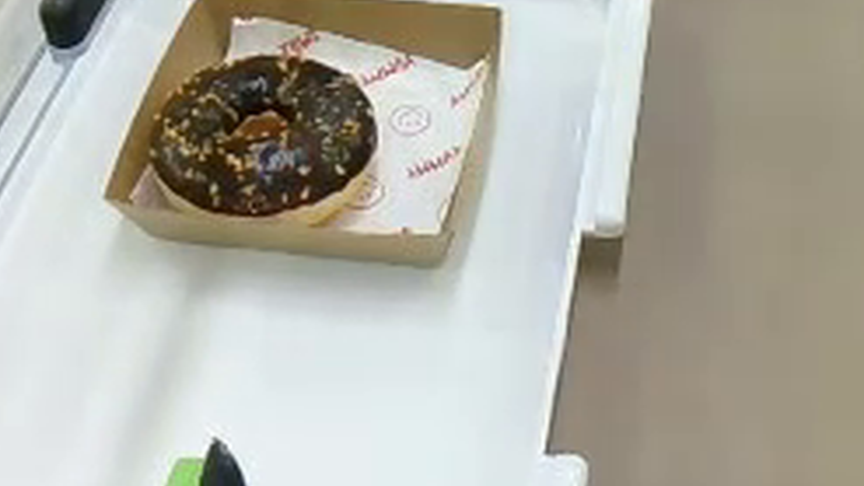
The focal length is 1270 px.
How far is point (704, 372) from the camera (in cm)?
45.7
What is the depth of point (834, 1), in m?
0.602
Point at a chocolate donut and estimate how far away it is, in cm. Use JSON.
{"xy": [267, 138], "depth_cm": 51.1}
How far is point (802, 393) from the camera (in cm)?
44.8
